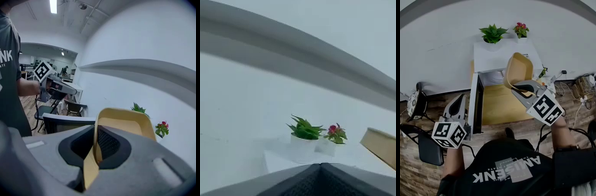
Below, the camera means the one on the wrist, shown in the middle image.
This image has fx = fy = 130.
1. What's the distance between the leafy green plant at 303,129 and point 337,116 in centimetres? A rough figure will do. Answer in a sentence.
The segment joining the leafy green plant at 303,129 and point 337,116 has a length of 32 centimetres.
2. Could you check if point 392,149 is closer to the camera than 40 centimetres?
yes
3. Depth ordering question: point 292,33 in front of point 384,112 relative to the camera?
yes
